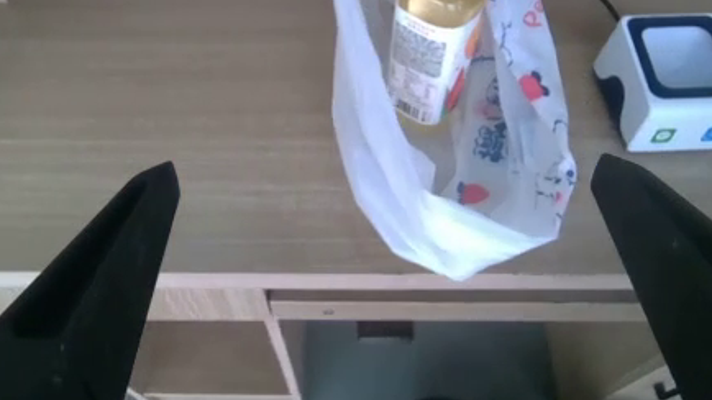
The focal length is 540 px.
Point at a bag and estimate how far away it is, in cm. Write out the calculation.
Position in the image: (499, 172)
Edge pixels: (333, 104), (555, 59)
Size in the image = √((555 - 333)² + (104 - 59)²) = 227 px
Actual size ≈ 19.5 cm
Distance from the camera = focal length · actual size / size in the image = 540 · 19.5 / 227 = 46.4 cm
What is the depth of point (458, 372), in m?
1.080
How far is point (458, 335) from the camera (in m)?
1.124
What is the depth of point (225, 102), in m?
0.519
